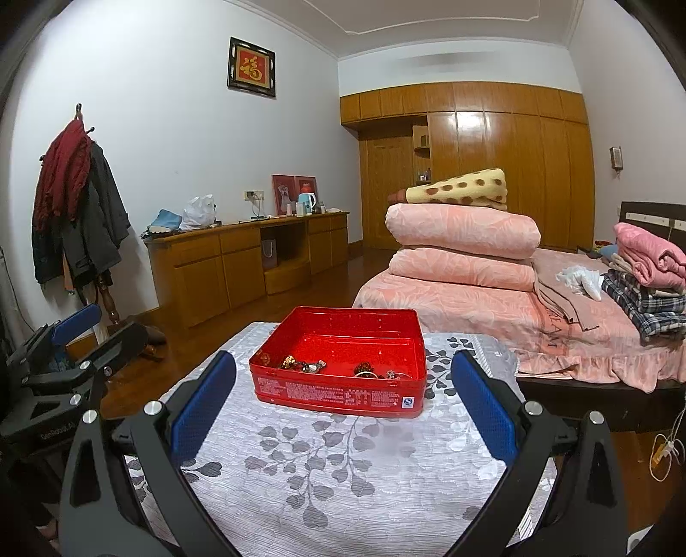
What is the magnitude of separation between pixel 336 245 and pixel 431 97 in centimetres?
239.2

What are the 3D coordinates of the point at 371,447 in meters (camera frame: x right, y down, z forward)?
(0.033, 0.201, 0.272)

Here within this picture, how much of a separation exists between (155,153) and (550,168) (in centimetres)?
404.7

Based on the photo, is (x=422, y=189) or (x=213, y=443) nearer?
(x=213, y=443)

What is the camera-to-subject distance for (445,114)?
272.2 centimetres

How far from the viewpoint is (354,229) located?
13.498ft

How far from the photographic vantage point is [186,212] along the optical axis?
1528mm

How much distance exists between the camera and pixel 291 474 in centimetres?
23.2

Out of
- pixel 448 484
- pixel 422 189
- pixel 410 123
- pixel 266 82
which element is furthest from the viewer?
pixel 410 123

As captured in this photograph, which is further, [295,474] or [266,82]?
[266,82]

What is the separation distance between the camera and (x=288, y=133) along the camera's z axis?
262.5cm

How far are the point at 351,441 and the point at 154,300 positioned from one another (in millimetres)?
1982

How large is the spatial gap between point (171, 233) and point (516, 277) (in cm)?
184.9

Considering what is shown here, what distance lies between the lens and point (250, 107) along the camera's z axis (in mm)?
2097

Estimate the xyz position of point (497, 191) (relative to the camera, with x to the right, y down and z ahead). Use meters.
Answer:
(0.620, -0.361, 0.892)

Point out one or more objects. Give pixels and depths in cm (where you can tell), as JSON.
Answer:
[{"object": "grey leaf-pattern cloth", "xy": [326, 463], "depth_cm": 25.1}, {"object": "red tin box", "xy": [338, 394], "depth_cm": 32.2}, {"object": "ring", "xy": [368, 373]}, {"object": "coat stand", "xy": [108, 300]}]

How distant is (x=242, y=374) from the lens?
41.9 centimetres

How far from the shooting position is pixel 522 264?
876 mm
